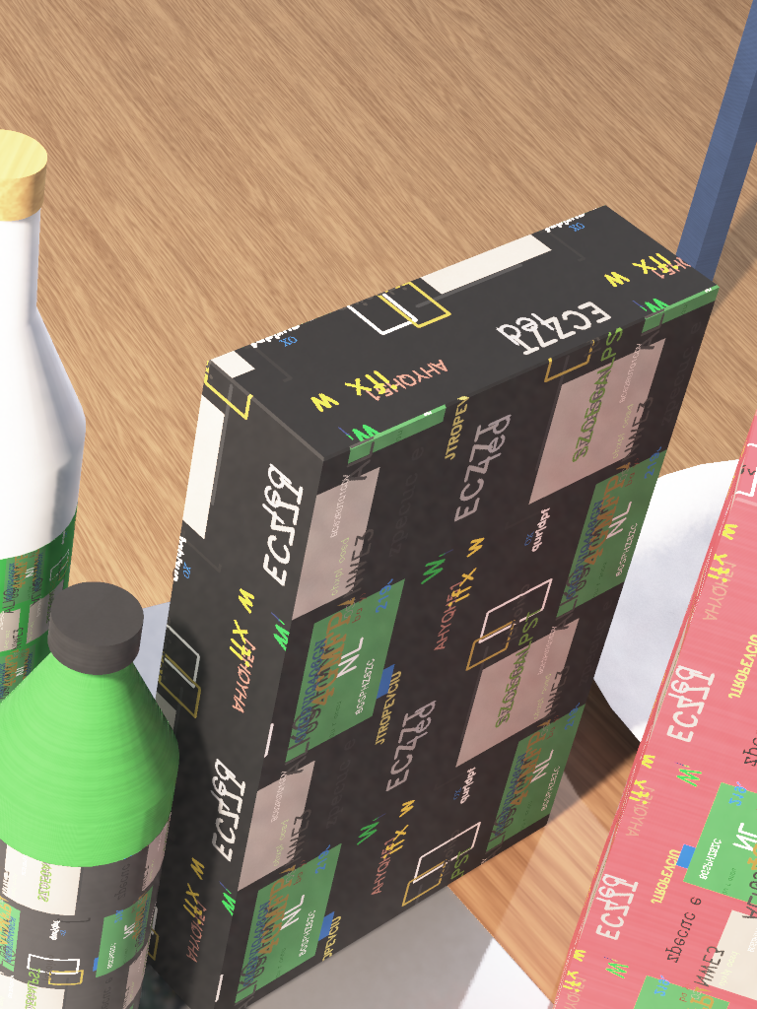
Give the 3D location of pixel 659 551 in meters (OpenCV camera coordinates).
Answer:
(0.137, 0.023, 1.145)

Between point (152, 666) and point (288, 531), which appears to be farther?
point (152, 666)

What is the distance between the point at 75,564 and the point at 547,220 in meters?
0.868

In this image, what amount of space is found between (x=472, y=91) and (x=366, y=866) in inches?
87.94

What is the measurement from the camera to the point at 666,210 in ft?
9.516

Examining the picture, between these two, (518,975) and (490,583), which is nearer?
(490,583)

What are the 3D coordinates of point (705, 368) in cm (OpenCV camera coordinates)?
(36.9, -15.4, 266.1)

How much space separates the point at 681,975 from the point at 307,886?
144mm

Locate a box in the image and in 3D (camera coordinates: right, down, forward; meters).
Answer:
(403,588), at (0.009, 0.029, 0.802)

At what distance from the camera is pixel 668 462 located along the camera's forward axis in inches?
99.15

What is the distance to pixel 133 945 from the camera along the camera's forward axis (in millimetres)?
839

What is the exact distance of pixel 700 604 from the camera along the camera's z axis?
0.774 metres

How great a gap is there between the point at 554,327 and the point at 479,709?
17.6 centimetres

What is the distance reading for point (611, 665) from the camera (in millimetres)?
1069

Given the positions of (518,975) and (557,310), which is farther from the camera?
(518,975)

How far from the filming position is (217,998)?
89.2 centimetres

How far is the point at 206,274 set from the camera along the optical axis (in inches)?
103.76

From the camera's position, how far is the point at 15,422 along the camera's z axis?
0.835 m
